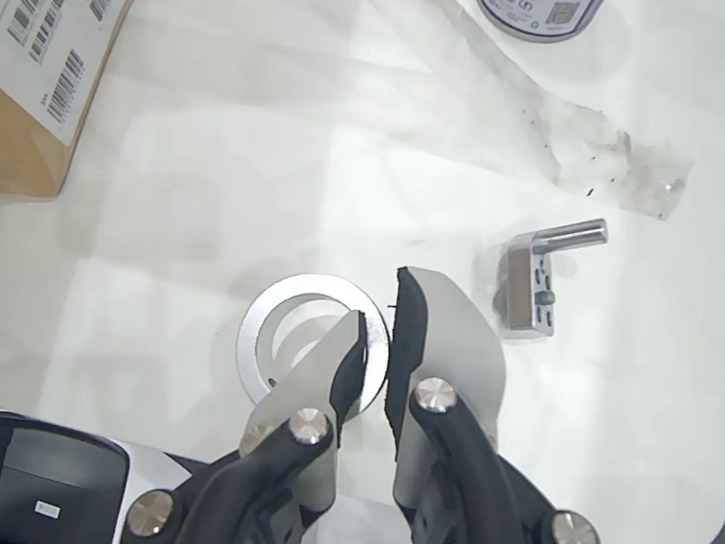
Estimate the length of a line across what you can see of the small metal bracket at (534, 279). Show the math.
Real span ≈ 4.6 cm
Edge pixels: (506, 329), (566, 225)
Span in pixels = √((566 − 506)² + (329 − 225)²) = 120 px
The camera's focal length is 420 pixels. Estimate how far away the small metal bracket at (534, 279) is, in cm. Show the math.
Distance from the camera = focal length × real span ÷ span in pixels = 420 × 4.6 ÷ 120 = 16.1 cm
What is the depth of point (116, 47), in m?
0.204
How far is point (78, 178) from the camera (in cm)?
19.1
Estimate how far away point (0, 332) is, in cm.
17.8
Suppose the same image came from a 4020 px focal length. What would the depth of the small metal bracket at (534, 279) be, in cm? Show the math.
Distance from the camera = focal length × real span ÷ span in pixels = 4020 × 4.6 ÷ 120 = 154.1 cm
